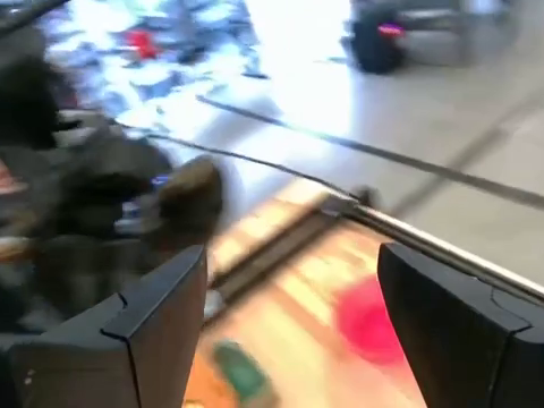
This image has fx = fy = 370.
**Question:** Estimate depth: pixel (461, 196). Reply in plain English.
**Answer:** The distance between the camera and pixel (461, 196) comes out to 1.84 meters.

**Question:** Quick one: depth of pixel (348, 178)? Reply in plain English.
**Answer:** Measured from the camera, pixel (348, 178) is 2.31 meters away.

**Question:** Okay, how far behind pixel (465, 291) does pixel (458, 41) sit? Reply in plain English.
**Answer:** Along the viewing axis, pixel (458, 41) lies beyond pixel (465, 291) by 2.88 meters.

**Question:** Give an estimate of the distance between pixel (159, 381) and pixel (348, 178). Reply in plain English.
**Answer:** A straight line from pixel (159, 381) to pixel (348, 178) would be 2.30 meters long.

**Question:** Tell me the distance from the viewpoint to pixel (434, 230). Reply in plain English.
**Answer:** Looking through the camera, pixel (434, 230) is about 1.72 meters away.

